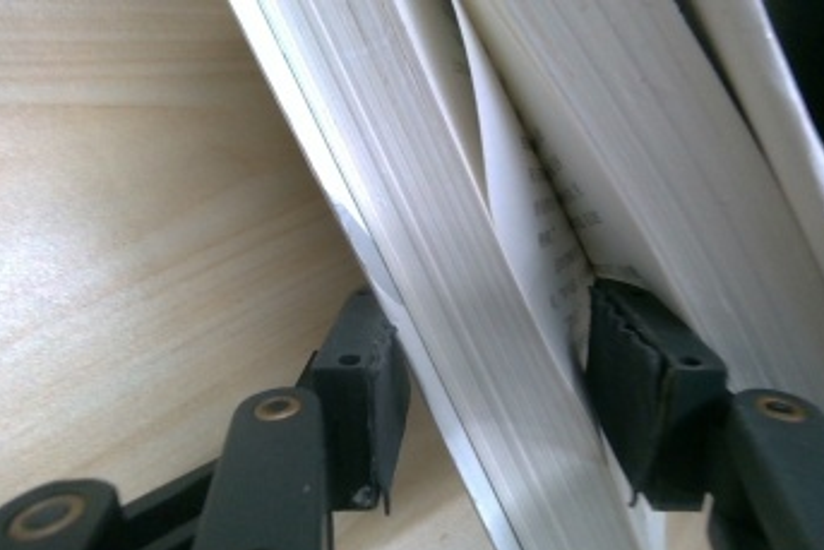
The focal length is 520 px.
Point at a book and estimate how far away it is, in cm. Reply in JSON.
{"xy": [661, 202], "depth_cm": 8.5}
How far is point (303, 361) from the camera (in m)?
0.14
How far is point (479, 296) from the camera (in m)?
0.09
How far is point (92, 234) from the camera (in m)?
0.11
